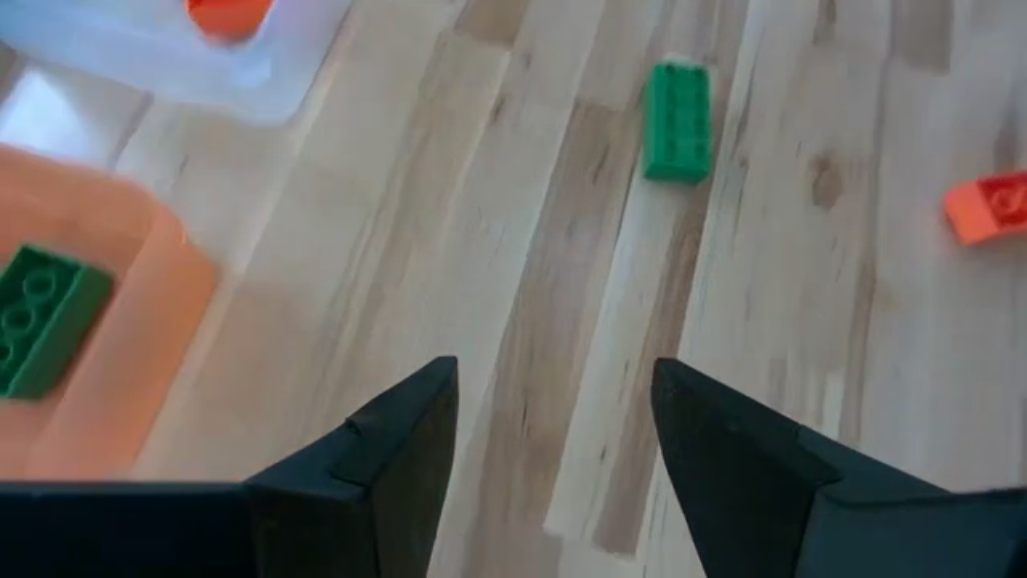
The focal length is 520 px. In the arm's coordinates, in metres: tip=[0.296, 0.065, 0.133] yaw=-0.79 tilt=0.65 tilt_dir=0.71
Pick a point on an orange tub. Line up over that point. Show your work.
Orange tub: pixel (76, 211)
Going straight down, the gripper lands at: (524, 424)
Gap right in the picture ~ -0.222 m
Gap up in the picture ~ 0.101 m
Picture right, in the arm's axes = (cos(yaw), sin(yaw)) = (cos(-0.79), sin(-0.79)) = (0.704, -0.710)
Picture up, in the arm's axes = (-sin(yaw), cos(yaw)) = (0.710, 0.704)
Move = gap right * picture right + gap up * picture up = -0.222 * (0.704, -0.710) + 0.101 * (0.710, 0.704) = (-0.085, 0.229) m
New position = tip + move = (0.296, 0.065) + (-0.085, 0.229) = (0.211, 0.294) m
Distance to move = sqrt((-0.085)**2 + 0.229**2) = 0.244 m
Lined up to begin with (within 0.02 m)? 0.244 >= 0.02, so no
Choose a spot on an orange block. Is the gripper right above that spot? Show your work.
Orange block: pixel (986, 203)
Going straight down, the gripper lands at: (524, 424)
Gap right in the picture ~ 0.243 m
Gap up in the picture ~ 0.112 m
Picture right, in the arm's axes = (cos(yaw), sin(yaw)) = (cos(-0.79), sin(-0.79)) = (0.704, -0.710)
Picture up, in the arm's axes = (-sin(yaw), cos(yaw)) = (0.710, 0.704)
Move = gap right * picture right + gap up * picture up = 0.243 * (0.704, -0.710) + 0.112 * (0.710, 0.704) = (0.251, -0.094) m
New position = tip + move = (0.296, 0.065) + (0.251, -0.094) = (0.547, -0.029) m
Distance to move = sqrt(0.251**2 + (-0.094)**2) = 0.268 m
Lined up (within 0.02 m)? 0.268 >= 0.02, so no
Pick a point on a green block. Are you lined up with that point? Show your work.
Green block: pixel (679, 143)
Going straight down, the gripper lands at: (524, 424)
Gap right in the picture ~ 0.081 m
Gap up in the picture ~ 0.143 m
Picture right, in the arm's axes = (cos(yaw), sin(yaw)) = (cos(-0.79), sin(-0.79)) = (0.704, -0.710)
Picture up, in the arm's axes = (-sin(yaw), cos(yaw)) = (0.710, 0.704)
Move = gap right * picture right + gap up * picture up = 0.081 * (0.704, -0.710) + 0.143 * (0.710, 0.704) = (0.159, 0.043) m
New position = tip + move = (0.296, 0.065) + (0.159, 0.043) = (0.455, 0.108) m
Distance to move = sqrt(0.159**2 + 0.043**2) = 0.165 m
Lined up (within 0.02 m)? 0.165 >= 0.02, so no
